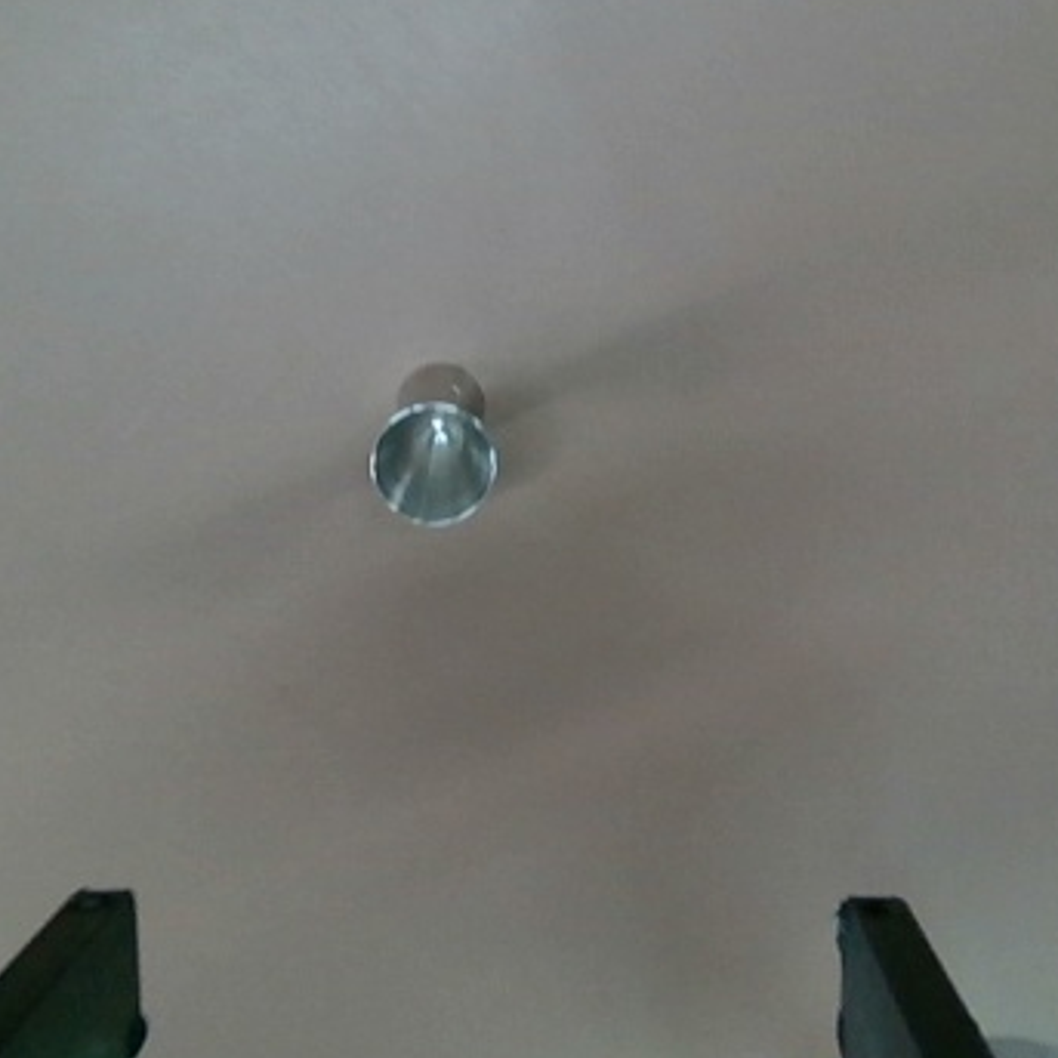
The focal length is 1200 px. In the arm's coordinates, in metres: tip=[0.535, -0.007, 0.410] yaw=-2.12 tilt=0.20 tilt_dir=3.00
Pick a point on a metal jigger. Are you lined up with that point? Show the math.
Metal jigger: at (433, 464)
Going straight down, the gripper lands at: (477, 358)
Offset right in the picture: about -0.019 m
Offset up in the picture: about -0.021 m
Picture right, in the arm's axes = (cos(yaw), sin(yaw)) = (cos(-2.12), sin(-2.12)) = (-0.522, -0.853)
Picture up, in the arm's axes = (-sin(yaw), cos(yaw)) = (0.853, -0.522)
Move = offset right * picture right + offset up * picture up = -0.019 * (-0.522, -0.853) + (-0.021) * (0.853, -0.522) = (-0.008, 0.027) m
Goal = tip + move = (0.535, -0.007) + (-0.008, 0.027) = (0.527, 0.020) m
Length of the move = sqrt((-0.008)^2 + 0.027^2) = 0.028 m
Lined up (within 0.02 m)? 0.028 >= 0.02, so no
